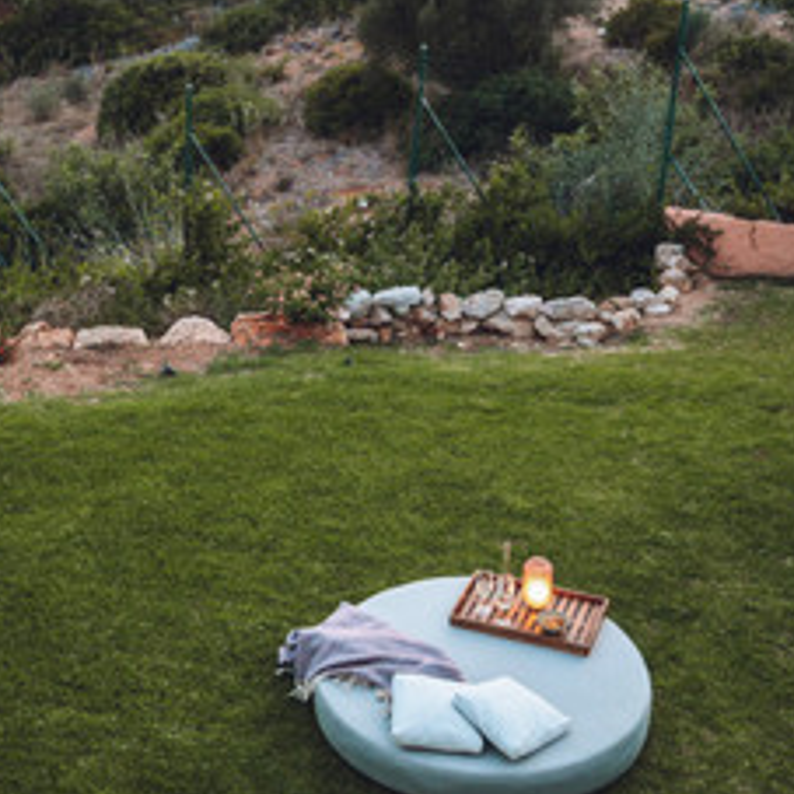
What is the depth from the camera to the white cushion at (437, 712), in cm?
409.4
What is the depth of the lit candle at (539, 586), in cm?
470.3
